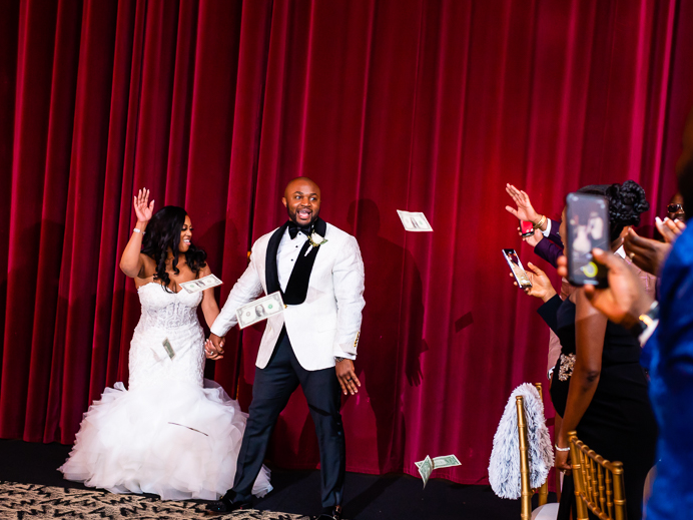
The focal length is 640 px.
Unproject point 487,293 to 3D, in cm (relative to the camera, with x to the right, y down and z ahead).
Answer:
(86, 20, 385)

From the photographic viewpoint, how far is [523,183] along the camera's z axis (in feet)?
12.5

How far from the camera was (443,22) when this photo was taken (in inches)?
152

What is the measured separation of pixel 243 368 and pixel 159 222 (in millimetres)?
1057

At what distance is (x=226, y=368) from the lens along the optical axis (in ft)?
13.6

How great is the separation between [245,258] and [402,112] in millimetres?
1353

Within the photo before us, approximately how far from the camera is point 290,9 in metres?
4.10

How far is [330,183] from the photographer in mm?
4038

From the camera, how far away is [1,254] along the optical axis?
465 centimetres

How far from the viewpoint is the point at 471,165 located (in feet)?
12.7

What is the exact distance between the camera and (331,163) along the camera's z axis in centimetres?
404

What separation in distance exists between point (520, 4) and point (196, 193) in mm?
2346

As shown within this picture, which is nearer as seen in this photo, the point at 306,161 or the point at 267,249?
the point at 267,249

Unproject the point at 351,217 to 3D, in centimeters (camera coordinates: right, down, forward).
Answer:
(3, -26, 400)

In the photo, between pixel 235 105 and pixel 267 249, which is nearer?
pixel 267 249

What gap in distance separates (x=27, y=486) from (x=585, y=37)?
3980 millimetres

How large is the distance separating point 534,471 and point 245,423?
1.76m

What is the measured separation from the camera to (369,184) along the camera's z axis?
4.00m

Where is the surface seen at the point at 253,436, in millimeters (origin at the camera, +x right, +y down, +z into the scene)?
(-463, 887, 3267)

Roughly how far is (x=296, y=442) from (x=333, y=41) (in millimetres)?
2535
